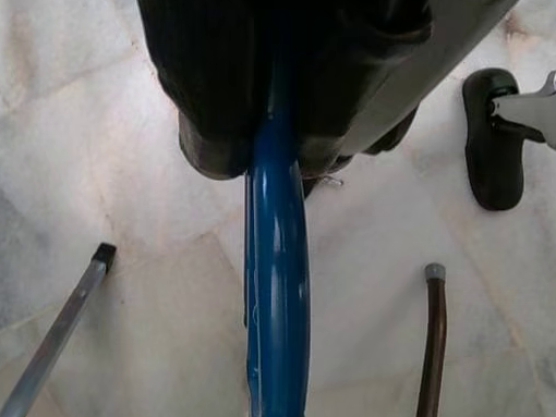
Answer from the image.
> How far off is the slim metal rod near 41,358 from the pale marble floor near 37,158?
I'd say 29.2 cm.
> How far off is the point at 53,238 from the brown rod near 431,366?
I'd say 51.0 cm.
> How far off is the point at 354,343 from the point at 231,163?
I'd say 56.5 cm.
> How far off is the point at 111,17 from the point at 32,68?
I'd say 13.2 cm.
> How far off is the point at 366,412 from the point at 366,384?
I'd say 3.8 cm.
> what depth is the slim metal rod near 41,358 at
Looks like 42.7 cm.
